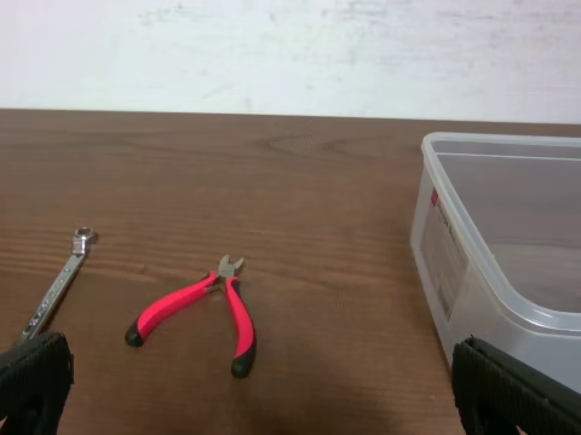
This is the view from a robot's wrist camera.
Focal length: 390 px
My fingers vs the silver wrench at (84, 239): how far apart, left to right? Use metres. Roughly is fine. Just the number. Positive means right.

-0.16

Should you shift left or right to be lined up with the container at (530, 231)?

right

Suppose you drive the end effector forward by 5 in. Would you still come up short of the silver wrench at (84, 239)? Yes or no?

yes

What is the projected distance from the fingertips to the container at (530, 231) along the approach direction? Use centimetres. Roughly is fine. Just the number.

23

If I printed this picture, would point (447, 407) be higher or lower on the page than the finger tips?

lower

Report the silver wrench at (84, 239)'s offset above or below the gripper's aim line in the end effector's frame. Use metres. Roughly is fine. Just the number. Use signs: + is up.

-0.09

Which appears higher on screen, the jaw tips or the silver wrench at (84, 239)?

the silver wrench at (84, 239)

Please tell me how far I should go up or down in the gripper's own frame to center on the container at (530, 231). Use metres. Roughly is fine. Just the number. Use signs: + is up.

-0.09

